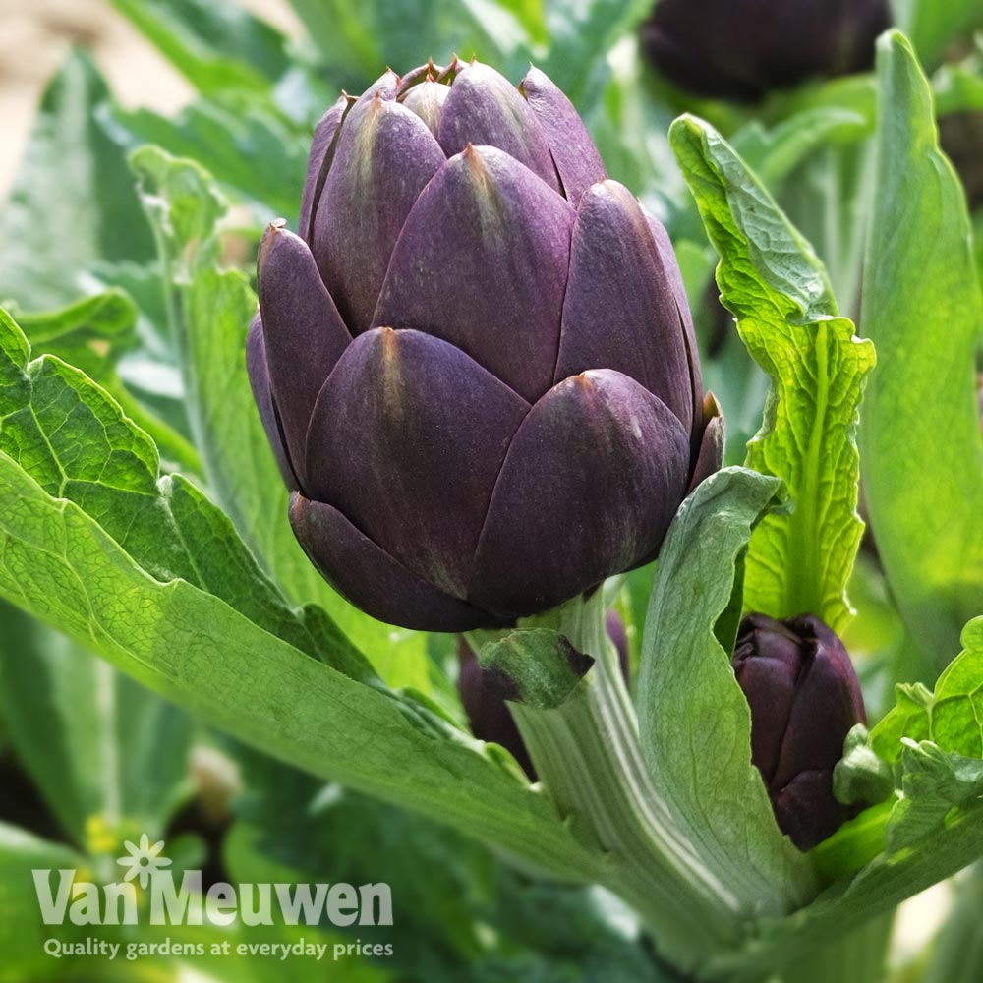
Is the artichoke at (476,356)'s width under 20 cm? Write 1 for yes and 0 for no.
1
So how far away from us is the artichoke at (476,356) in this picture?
about 36.0 cm
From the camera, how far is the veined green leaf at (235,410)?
about 46.7 cm
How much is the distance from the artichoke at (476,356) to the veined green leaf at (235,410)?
about 12.1 cm
